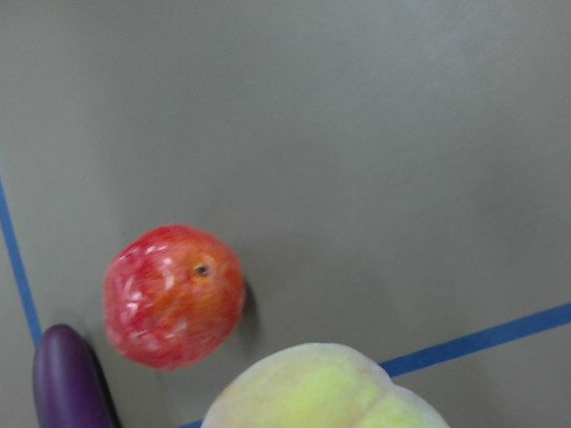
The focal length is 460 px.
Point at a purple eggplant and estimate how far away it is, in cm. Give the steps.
Location: (78, 426)
Opposite edges: (41, 427), (107, 400)
Size in pixels = √((107 − 41)² + (427 − 400)²) = 71 px
Real size ≈ 4.1 cm
Distance = focal length × real size ÷ size in pixels = 460 × 4.1 ÷ 71 = 26.6 cm
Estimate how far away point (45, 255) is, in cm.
32.6
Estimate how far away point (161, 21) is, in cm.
30.9
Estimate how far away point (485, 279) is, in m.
0.25
